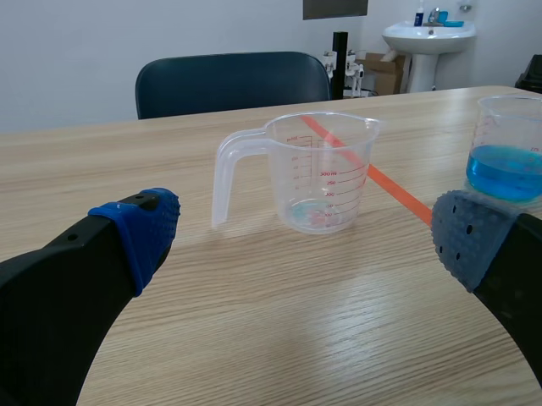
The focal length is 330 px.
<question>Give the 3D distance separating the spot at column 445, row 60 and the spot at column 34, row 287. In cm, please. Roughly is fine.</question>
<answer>273 centimetres</answer>
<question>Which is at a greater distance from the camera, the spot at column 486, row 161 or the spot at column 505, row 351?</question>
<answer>the spot at column 486, row 161</answer>
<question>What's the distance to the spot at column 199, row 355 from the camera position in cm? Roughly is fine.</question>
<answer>20 centimetres</answer>
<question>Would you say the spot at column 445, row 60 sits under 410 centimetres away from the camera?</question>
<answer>yes</answer>
